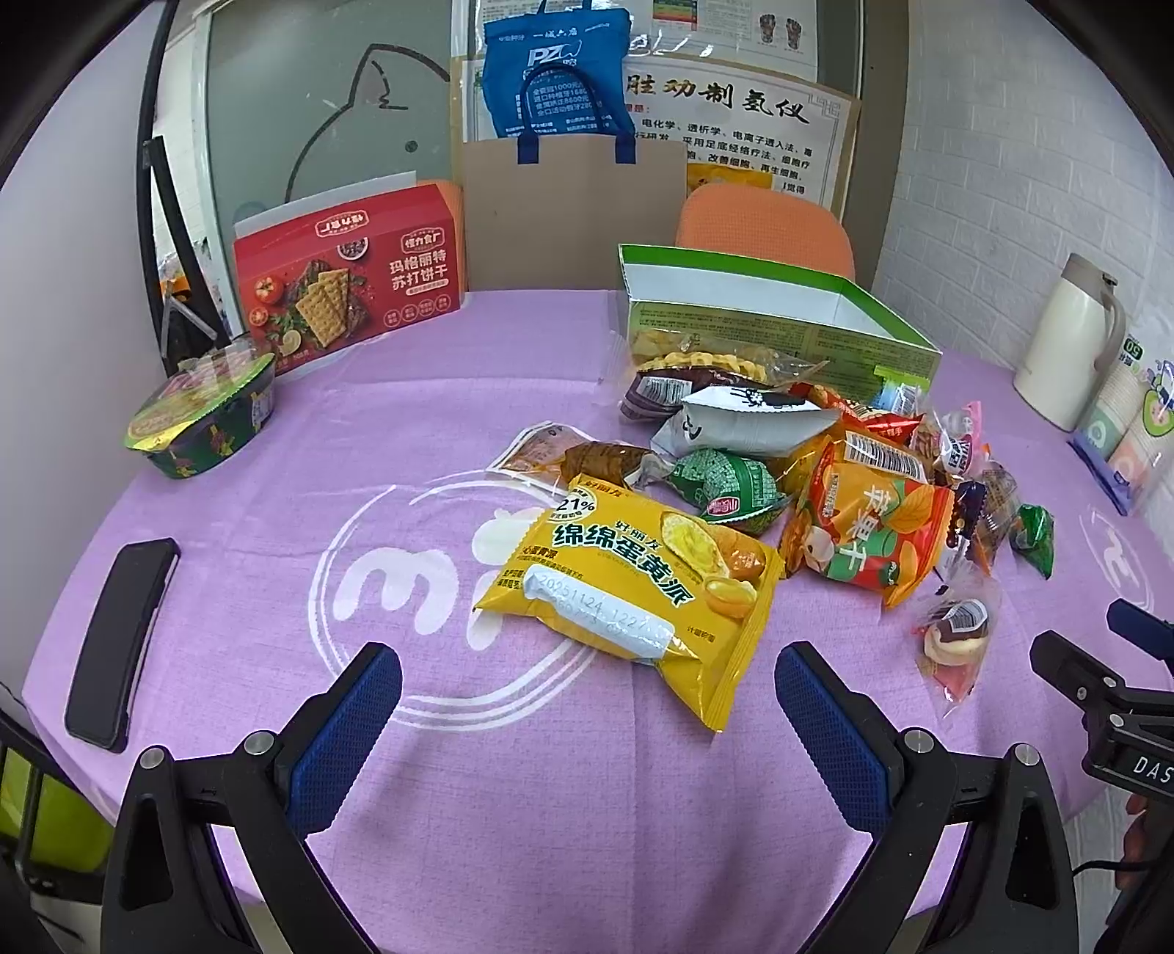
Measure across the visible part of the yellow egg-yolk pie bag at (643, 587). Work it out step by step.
Actual size: about 10.3 cm
Edge pixels: (530, 529), (755, 646)
Size in the image = sqrt((755 - 530)^2 + (646 - 529)^2) = 254 px
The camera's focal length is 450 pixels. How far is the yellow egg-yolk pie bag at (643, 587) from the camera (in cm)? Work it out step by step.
Distance = focal length * actual size / size in the image = 450 * 10.3 / 254 = 18.2 cm
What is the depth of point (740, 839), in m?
0.12
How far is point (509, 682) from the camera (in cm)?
16.9
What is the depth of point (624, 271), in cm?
33.5
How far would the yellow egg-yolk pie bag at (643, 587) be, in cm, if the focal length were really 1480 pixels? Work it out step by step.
Distance = focal length * actual size / size in the image = 1480 * 10.3 / 254 = 60.0 cm
